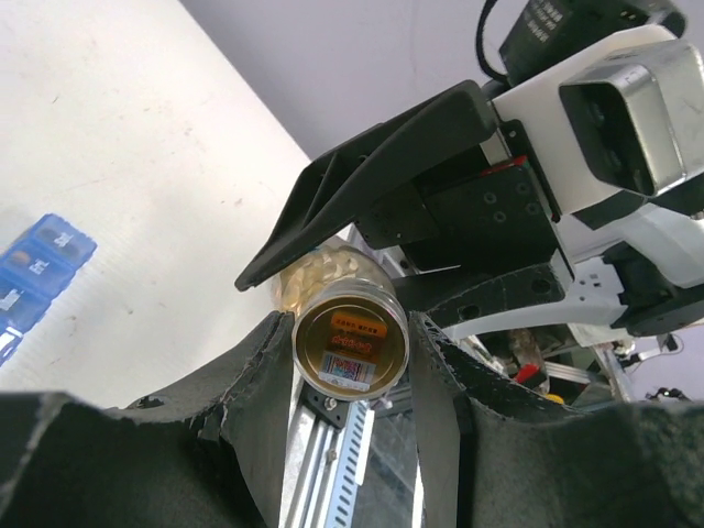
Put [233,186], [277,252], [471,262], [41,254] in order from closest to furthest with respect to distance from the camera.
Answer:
[277,252] < [471,262] < [41,254] < [233,186]

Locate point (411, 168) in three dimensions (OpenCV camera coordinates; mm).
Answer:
(24, -39, 171)

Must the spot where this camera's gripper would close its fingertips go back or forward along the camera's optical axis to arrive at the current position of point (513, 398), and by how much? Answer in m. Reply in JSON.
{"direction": "back", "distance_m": 0.079}

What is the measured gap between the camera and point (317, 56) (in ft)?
2.024

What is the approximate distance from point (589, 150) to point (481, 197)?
0.044 meters

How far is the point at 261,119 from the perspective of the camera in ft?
1.997

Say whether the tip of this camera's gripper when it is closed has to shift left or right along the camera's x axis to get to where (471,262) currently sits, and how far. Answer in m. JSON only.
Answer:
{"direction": "right", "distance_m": 0.058}

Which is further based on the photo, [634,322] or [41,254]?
[634,322]

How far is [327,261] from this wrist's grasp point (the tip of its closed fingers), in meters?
0.039

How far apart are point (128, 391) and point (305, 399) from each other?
0.294 m

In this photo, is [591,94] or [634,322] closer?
[591,94]

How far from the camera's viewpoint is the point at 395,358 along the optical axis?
3.90 inches

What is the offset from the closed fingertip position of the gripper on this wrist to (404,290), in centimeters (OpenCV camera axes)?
(2.6, -0.7, 6.9)

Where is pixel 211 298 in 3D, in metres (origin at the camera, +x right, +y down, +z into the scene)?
(-0.137, 0.029, 0.419)

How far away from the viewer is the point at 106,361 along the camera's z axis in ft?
1.045

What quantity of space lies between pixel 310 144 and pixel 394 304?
606 mm

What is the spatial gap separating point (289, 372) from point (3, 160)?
0.348 meters

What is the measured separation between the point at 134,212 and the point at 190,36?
0.977ft

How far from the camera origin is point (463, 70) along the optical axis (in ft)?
1.971

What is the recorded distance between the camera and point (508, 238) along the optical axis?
0.630 ft

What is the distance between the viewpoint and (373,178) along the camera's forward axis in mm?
173

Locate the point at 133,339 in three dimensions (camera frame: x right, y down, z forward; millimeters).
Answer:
(-174, 56, 341)

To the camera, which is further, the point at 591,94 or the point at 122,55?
the point at 122,55

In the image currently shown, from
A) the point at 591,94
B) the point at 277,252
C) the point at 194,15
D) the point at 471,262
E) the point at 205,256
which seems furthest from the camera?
the point at 194,15

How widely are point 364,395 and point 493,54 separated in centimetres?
57.9

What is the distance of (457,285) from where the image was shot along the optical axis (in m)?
0.195

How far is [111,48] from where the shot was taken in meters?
0.438
